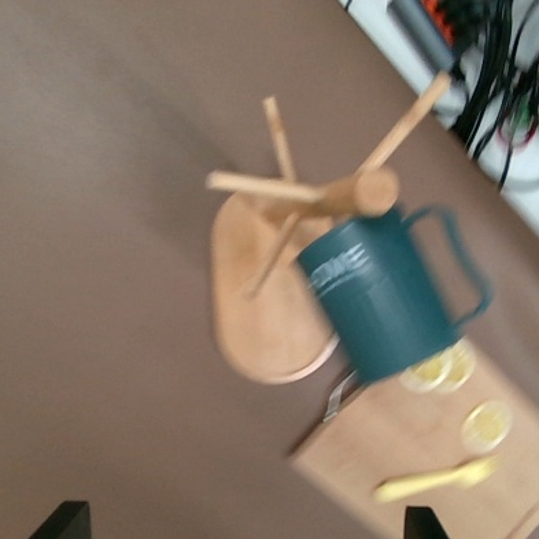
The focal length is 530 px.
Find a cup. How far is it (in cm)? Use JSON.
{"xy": [381, 295], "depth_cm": 31.0}
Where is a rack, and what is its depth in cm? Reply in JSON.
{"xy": [262, 295], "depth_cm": 57.0}
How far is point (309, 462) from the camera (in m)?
0.612
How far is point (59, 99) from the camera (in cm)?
50.2
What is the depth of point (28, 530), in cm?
57.0
